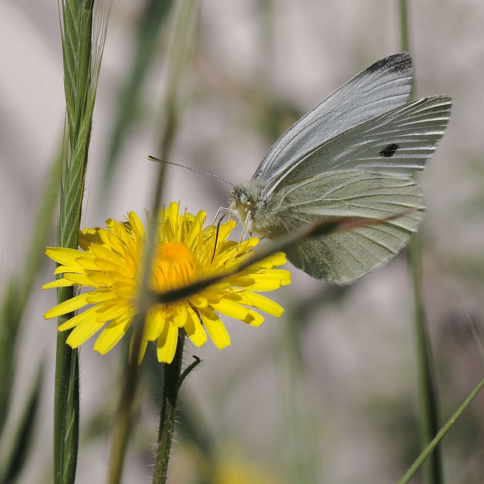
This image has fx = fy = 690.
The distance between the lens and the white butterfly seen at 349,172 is 83 mm.
